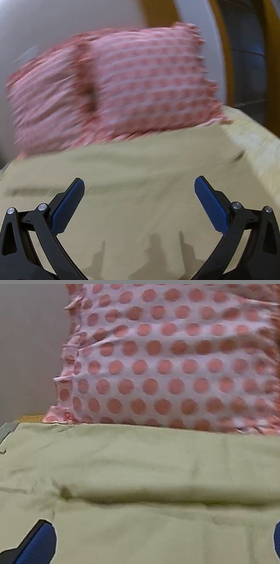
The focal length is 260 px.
<question>For this image, determine the depth of the surface at 186,520. Tell me briefly.</question>
<answer>25.2 cm.</answer>
<question>Could you estimate how far the surface at 168,351 is from the camera? Tell me briefly.</question>
<answer>It's 46.0 cm away.</answer>
<question>Not the pixel distance, the real one: how far is the surface at 45,354 from the surface at 219,339? Tell me briefly.</question>
<answer>About 43.5 cm, straight-line.</answer>
<question>Distance of the surface at 159,285 from the lens? Tell me briefly.</question>
<answer>Roughly 45.7 cm.</answer>
<question>distance camera the surface at 45,354
Tell me briefly.</question>
<answer>I'd say 63.9 cm.</answer>
<question>How far is the surface at 128,463 from where the picture was taken? Tell me briefly.</question>
<answer>Somewhere near 35.1 cm.</answer>
<question>From this vantage point, how far off is the surface at 219,339? Tell me briefly.</question>
<answer>Roughly 44.3 cm.</answer>
